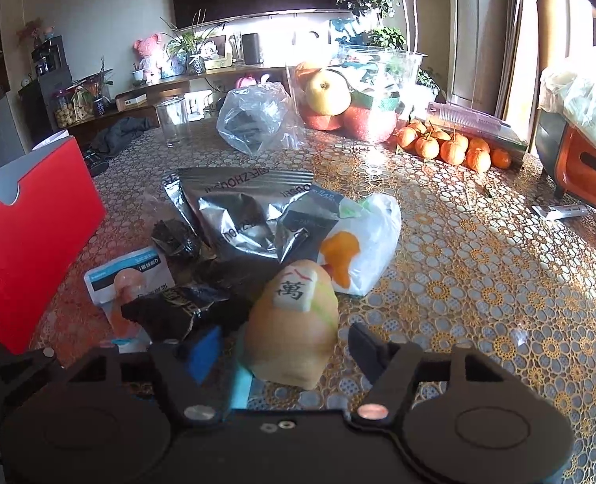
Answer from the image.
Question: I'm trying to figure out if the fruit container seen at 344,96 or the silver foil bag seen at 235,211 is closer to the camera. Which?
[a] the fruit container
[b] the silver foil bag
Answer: [b] the silver foil bag

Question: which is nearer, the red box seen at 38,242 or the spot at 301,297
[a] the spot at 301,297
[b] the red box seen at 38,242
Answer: [a] the spot at 301,297

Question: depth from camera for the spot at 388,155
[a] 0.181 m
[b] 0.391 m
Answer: [b] 0.391 m

